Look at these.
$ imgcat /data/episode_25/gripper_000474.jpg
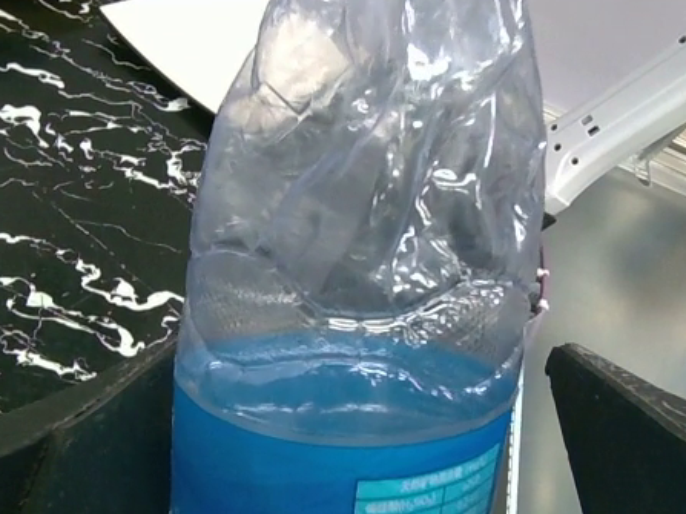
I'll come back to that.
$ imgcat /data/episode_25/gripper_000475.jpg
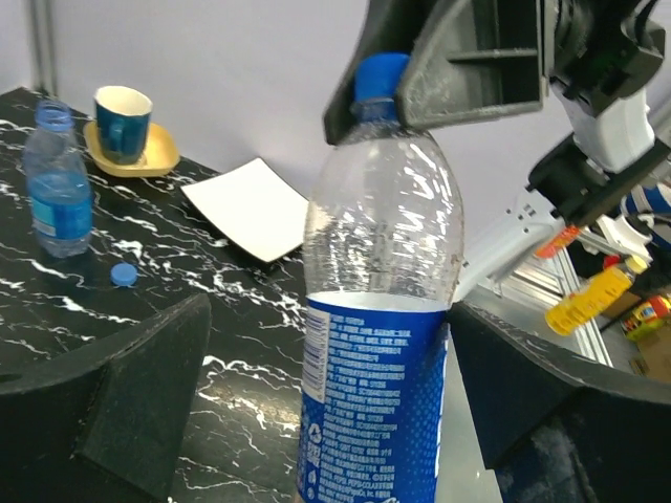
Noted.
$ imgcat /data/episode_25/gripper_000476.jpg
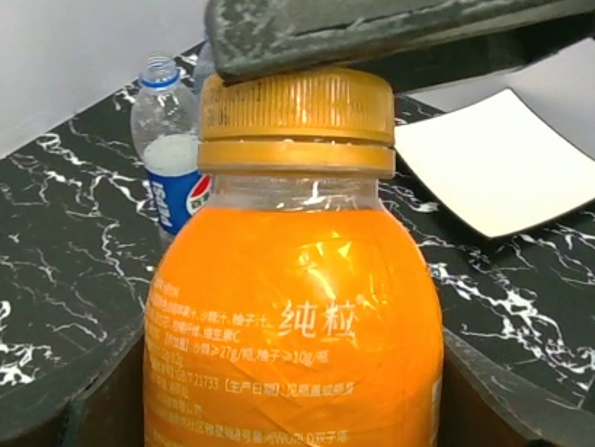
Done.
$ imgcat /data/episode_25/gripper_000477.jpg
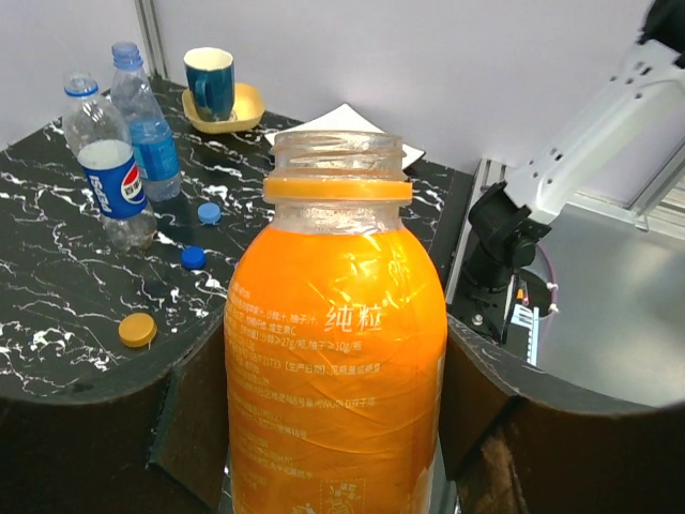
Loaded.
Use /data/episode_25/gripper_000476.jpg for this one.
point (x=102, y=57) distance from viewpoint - 78.8 cm.
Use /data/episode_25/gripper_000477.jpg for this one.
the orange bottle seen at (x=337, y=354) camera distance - 9.5 cm.
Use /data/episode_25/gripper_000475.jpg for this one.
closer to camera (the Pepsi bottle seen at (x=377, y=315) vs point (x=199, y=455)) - The Pepsi bottle seen at (x=377, y=315).
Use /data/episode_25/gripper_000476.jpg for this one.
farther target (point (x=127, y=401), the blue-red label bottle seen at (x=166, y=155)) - The blue-red label bottle seen at (x=166, y=155).
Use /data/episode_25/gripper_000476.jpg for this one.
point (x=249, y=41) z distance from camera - 9.1 cm.
